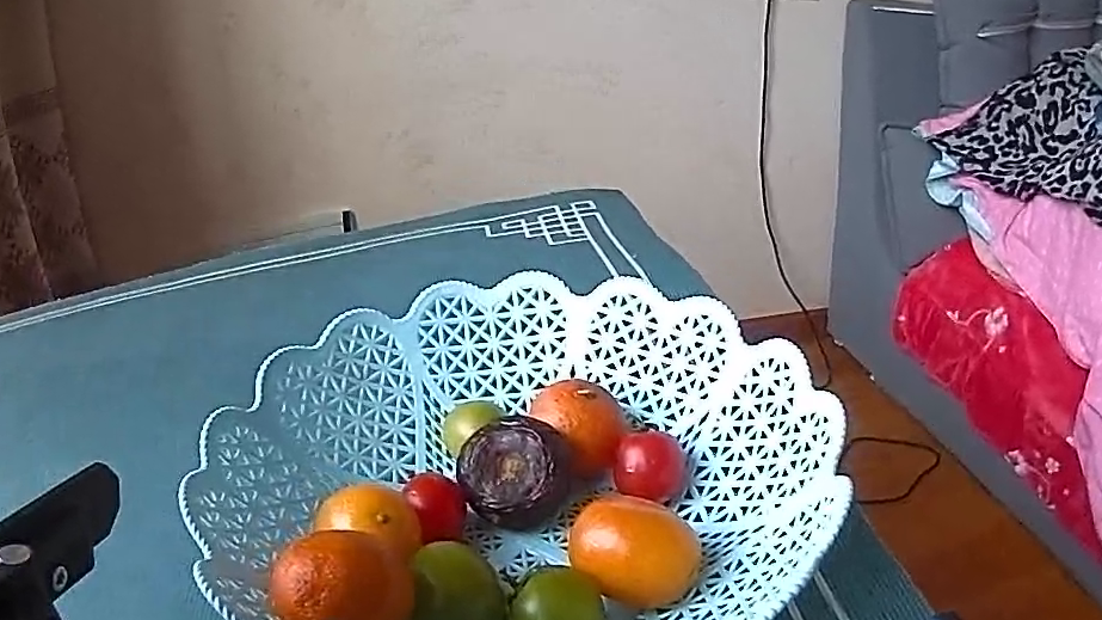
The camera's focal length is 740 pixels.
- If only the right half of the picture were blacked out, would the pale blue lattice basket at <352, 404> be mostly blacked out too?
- no
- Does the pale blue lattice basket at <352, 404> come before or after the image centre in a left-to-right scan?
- before
